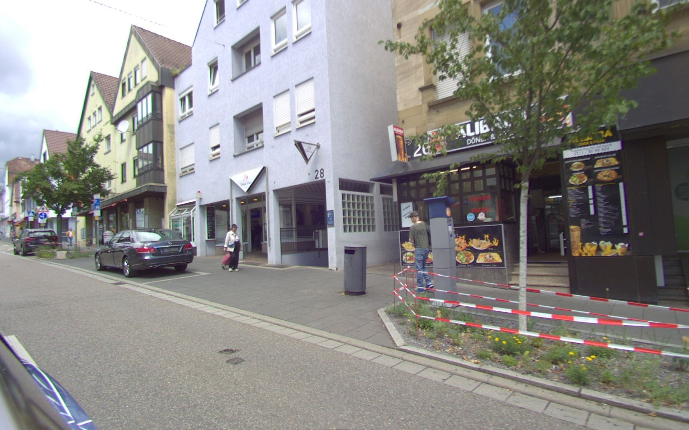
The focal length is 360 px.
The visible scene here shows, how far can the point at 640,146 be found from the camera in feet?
20.7

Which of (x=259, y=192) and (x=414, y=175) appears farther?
(x=259, y=192)

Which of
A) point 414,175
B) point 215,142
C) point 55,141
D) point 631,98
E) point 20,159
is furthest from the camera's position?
point 20,159

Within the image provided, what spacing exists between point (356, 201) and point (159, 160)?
44.3 feet

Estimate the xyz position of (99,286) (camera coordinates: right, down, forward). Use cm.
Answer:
(-657, 193, 983)

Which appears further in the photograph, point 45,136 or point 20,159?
point 20,159

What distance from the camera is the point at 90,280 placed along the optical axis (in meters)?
11.1

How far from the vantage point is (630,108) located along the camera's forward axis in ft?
9.90

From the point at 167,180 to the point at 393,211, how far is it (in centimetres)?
1312

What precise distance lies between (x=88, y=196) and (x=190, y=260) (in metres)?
13.6

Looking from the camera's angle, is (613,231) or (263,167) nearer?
(613,231)

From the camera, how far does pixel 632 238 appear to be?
6332 mm

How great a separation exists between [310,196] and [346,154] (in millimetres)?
5587

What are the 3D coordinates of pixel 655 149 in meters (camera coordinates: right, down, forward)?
(5.43, -1.08, 6.15)

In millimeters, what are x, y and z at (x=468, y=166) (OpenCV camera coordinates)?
(3007, -1065, 8293)

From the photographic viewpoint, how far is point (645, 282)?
6.22 m

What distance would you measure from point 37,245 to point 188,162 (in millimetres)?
12051

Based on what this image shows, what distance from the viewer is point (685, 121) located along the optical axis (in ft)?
17.7

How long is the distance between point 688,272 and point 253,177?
1236 centimetres

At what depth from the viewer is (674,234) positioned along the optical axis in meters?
6.00

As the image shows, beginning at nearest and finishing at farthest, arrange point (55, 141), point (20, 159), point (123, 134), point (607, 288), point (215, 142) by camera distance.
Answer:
point (607, 288) < point (215, 142) < point (123, 134) < point (55, 141) < point (20, 159)

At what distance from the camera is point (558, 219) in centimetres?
1119

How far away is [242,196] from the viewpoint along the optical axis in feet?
47.7
